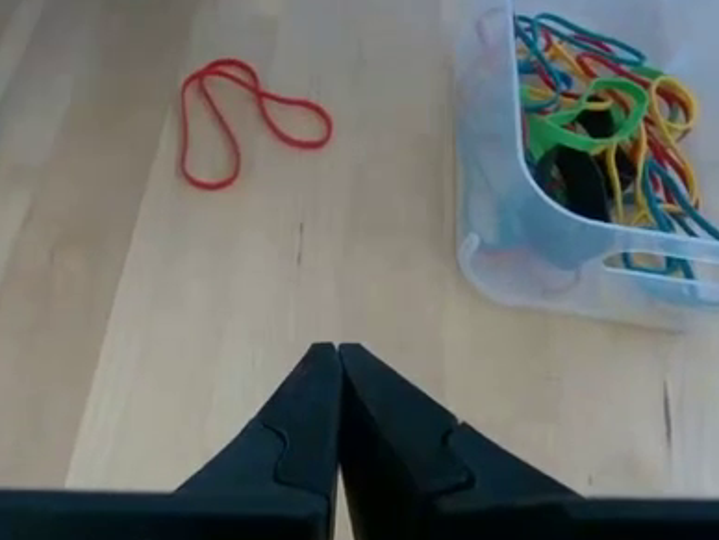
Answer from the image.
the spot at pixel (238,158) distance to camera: 28.4 centimetres.
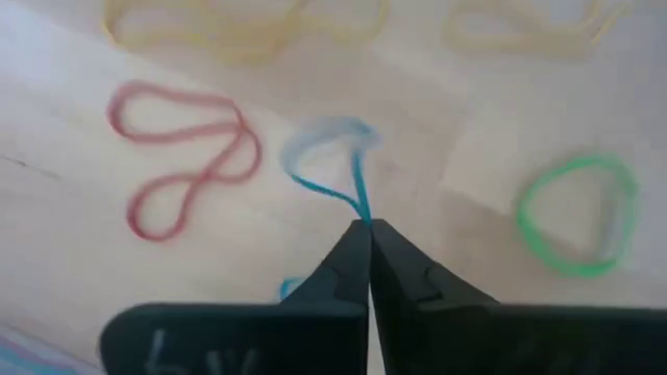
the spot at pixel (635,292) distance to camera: 16.6 centimetres.
